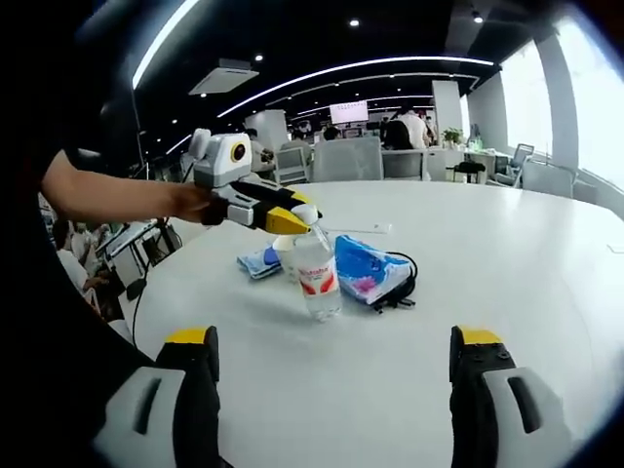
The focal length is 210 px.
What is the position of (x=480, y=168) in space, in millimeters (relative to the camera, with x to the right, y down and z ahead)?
(1978, -905, 2022)

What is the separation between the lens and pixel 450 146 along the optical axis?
2.678 m

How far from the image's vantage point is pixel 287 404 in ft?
0.622

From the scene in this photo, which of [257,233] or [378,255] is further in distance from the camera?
[257,233]

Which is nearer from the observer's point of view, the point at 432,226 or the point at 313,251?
the point at 313,251

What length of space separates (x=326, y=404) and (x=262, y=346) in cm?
13.9

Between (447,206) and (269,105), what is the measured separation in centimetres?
643.2

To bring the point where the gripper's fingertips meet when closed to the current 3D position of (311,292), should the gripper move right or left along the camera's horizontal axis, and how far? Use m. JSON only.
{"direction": "left", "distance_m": 0.035}

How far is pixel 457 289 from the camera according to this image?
0.315 meters

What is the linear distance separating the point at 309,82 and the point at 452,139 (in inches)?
148.90

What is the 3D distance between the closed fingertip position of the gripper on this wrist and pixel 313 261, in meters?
0.132

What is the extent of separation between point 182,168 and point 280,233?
21.218 feet

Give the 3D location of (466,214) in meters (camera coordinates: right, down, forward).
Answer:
(0.470, -0.080, 0.581)

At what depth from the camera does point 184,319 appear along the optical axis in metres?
0.338

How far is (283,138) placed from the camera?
17.853 ft

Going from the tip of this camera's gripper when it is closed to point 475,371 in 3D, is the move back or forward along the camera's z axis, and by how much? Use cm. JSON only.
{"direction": "back", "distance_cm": 7.0}

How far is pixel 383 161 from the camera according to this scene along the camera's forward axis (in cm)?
165.7

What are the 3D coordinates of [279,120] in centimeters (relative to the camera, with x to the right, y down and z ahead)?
(-145.7, -349.7, 528.4)

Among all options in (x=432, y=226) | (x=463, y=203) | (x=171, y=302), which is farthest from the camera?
(x=463, y=203)

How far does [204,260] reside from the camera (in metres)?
0.568

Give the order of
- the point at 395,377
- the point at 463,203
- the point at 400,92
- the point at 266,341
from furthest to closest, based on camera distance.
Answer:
the point at 400,92 > the point at 463,203 > the point at 266,341 > the point at 395,377

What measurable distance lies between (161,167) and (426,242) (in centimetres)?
651.8

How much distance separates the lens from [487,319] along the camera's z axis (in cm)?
23.7

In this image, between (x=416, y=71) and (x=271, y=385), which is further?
(x=416, y=71)

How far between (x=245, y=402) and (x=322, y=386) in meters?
0.108

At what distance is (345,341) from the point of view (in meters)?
0.273

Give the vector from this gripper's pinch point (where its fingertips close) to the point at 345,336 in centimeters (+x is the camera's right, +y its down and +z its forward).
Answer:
(1.5, 9.3, 15.4)
